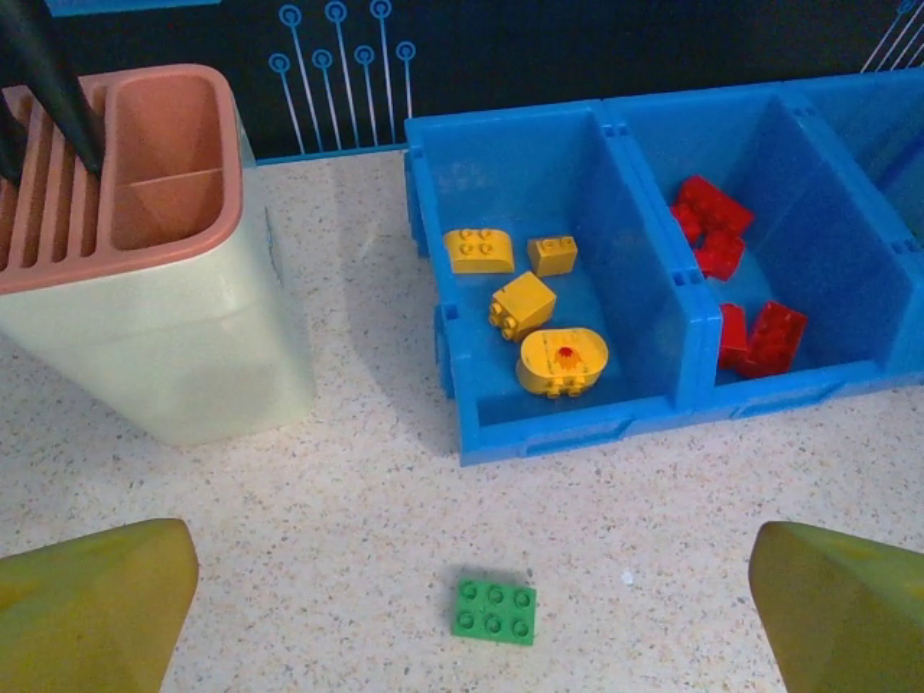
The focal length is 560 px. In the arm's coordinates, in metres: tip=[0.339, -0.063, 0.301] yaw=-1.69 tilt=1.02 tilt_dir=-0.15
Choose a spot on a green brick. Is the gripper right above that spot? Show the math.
Green brick: at (495, 612)
Where the gripper would land: (445, 651)
Error right in the picture ~ 0.029 m
Error up in the picture ~ 0.021 m
Picture right, in the arm's axes = (cos(yaw), sin(yaw)) = (cos(-1.69), sin(-1.69)) = (-0.119, -0.993)
Picture up, in the arm's axes = (-sin(yaw), cos(yaw)) = (0.993, -0.119)
Move = error right * picture right + error up * picture up = 0.029 * (-0.119, -0.993) + 0.021 * (0.993, -0.119) = (0.017, -0.031) m
Goal = tip + move = (0.339, -0.063) + (0.017, -0.031) = (0.356, -0.094) m
Length of the move = sqrt(0.017**2 + (-0.031)**2) = 0.035 m
Lined up (within 0.02 m)? 0.035 >= 0.02, so no
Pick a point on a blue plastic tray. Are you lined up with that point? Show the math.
Blue plastic tray: at (595, 172)
Where the gripper would land: (445, 651)
Error right in the picture ~ 0.102 m
Error up in the picture ~ 0.316 m
Picture right, in the arm's axes = (cos(yaw), sin(yaw)) = (cos(-1.69), sin(-1.69)) = (-0.119, -0.993)
Picture up, in the arm's axes = (-sin(yaw), cos(yaw)) = (0.993, -0.119)
Move = error right * picture right + error up * picture up = 0.102 * (-0.119, -0.993) + 0.316 * (0.993, -0.119) = (0.302, -0.139) m
Goal = tip + move = (0.339, -0.063) + (0.302, -0.139) = (0.641, -0.202) m
Length of the move = sqrt(0.302**2 + (-0.139)**2) = 0.332 m
Lined up (within 0.02 m)? 0.332 >= 0.02, so no
